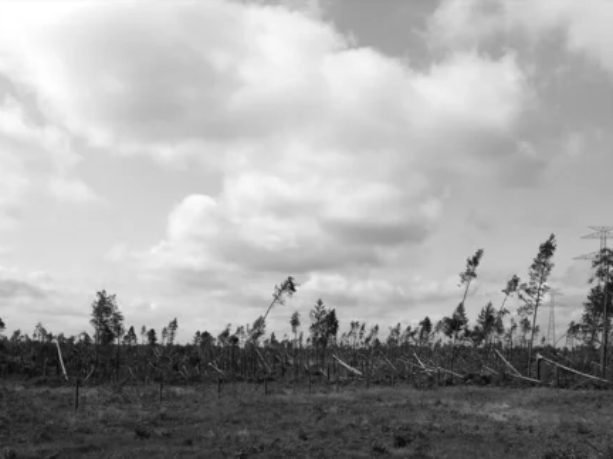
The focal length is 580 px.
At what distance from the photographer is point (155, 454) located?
952 inches

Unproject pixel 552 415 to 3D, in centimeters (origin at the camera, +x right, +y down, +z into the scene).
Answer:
(1581, 1199, 3671)

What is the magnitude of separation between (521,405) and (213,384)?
39475 mm

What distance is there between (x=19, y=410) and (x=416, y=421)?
2464 cm

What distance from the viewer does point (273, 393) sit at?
2152 inches

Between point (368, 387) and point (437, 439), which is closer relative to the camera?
point (437, 439)

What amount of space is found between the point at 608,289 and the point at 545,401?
2924 centimetres

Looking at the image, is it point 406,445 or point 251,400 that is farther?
point 251,400

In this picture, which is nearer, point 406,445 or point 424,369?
point 406,445

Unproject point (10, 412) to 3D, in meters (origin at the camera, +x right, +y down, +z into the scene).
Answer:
(-17.32, 10.78, 34.31)

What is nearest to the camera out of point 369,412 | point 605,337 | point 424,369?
point 369,412

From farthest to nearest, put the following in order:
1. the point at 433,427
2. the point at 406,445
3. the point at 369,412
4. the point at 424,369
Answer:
the point at 424,369 > the point at 369,412 > the point at 433,427 > the point at 406,445

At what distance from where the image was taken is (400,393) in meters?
53.9

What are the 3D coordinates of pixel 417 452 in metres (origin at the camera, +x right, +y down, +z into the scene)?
(4.87, 9.76, 25.10)

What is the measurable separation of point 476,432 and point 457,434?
1.28 metres

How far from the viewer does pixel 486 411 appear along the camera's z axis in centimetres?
3976

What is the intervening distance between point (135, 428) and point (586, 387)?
42.1 metres

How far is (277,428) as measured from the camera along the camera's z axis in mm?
31937

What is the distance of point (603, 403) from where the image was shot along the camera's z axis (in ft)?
137

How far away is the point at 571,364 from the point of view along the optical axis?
72799 mm

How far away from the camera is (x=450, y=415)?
36.7 m

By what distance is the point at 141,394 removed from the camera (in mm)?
50368

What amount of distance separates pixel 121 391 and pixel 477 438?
34.3m
